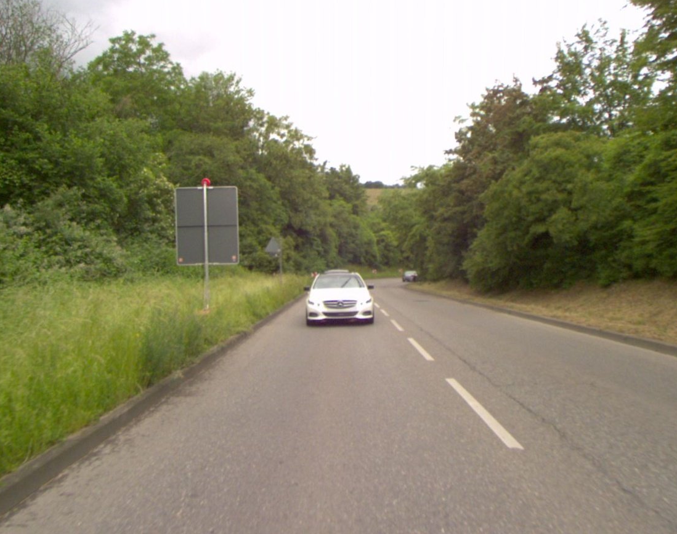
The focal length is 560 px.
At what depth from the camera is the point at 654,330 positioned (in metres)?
11.9

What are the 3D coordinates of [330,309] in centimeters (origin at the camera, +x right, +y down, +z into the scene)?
(-21, 115, 1491)

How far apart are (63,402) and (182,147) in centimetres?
3688

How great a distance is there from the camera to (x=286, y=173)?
50556 mm

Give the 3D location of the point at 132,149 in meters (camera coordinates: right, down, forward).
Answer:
(-9.61, -5.48, 26.30)

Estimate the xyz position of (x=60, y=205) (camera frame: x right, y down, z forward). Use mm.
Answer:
(-10019, -2182, 20260)

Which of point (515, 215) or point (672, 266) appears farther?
point (515, 215)

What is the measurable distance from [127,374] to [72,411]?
124 centimetres

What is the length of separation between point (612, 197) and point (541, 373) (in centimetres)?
1003

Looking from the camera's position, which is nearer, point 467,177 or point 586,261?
point 586,261

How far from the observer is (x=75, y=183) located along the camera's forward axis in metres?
23.0

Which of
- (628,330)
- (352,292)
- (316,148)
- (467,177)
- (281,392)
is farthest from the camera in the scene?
(316,148)

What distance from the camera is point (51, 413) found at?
5.19 m

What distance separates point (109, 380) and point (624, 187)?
1496cm

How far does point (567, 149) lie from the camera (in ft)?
59.0

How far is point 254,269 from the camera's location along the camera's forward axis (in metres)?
39.1

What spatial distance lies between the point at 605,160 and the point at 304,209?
36.3 m

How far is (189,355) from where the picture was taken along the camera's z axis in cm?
866

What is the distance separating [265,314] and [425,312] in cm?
650

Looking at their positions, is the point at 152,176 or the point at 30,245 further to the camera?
the point at 152,176

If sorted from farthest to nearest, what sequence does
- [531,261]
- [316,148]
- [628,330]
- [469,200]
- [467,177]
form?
[316,148] → [469,200] → [467,177] → [531,261] → [628,330]

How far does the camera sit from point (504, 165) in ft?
80.4

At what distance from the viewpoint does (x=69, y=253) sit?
20.1 meters
